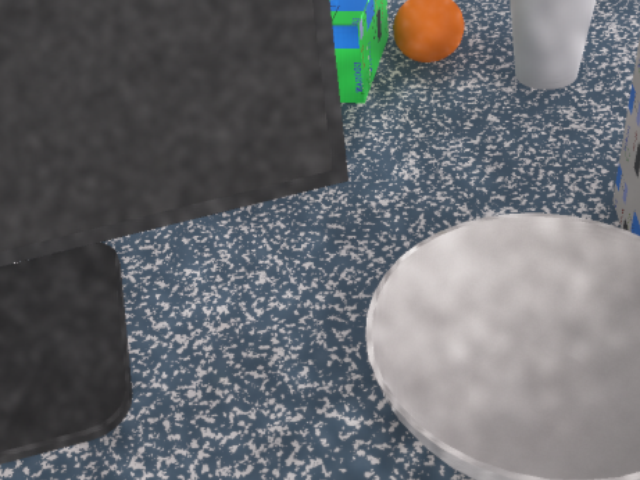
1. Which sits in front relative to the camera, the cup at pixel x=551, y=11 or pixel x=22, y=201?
pixel x=22, y=201
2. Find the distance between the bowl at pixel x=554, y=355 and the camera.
~46.1 centimeters
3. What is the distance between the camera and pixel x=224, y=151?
~44.7 centimeters
